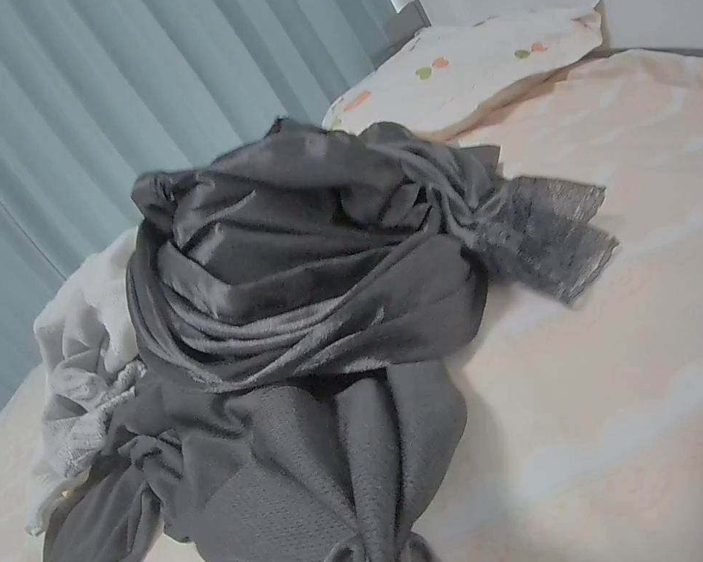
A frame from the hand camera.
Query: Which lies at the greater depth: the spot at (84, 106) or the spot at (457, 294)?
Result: The spot at (84, 106)
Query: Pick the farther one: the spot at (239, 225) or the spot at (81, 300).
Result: The spot at (81, 300)
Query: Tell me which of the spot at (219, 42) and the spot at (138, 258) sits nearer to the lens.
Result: The spot at (138, 258)
